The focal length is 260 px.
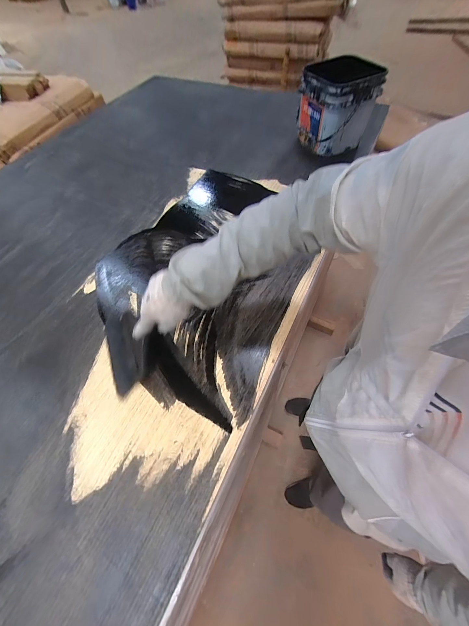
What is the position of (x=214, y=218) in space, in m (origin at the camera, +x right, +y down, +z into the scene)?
(-0.059, -0.283, 0.766)

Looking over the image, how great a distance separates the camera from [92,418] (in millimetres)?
484

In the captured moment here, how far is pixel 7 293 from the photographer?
63.7 centimetres

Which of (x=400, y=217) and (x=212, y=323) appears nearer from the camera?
(x=400, y=217)

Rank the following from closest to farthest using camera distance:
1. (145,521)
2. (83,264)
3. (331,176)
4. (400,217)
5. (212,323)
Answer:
(400,217) < (331,176) < (145,521) < (212,323) < (83,264)

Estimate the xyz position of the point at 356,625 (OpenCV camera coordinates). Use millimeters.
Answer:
(454, 1164, 953)

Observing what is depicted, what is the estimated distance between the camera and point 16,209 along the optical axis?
83.6cm

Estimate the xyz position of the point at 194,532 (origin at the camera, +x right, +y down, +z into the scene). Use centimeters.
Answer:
(-6.1, 33.4, 39.1)

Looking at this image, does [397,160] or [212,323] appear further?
[212,323]

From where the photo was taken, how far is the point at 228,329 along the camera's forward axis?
0.565 meters

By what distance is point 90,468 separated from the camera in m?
0.443

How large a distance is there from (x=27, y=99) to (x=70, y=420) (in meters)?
1.825

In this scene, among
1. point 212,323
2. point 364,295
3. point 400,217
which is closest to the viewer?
point 400,217

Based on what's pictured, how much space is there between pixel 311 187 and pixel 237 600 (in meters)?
1.447

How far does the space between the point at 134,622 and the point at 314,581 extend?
1045 mm

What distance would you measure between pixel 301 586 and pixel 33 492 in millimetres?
1151

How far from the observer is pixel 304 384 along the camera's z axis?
4.570 ft

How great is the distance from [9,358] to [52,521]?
13.55 inches

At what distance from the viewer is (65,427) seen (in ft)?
1.571

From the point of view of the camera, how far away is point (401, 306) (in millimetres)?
287

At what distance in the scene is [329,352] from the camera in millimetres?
1494

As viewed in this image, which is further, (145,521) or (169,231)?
(169,231)

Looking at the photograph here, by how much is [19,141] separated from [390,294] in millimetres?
1794
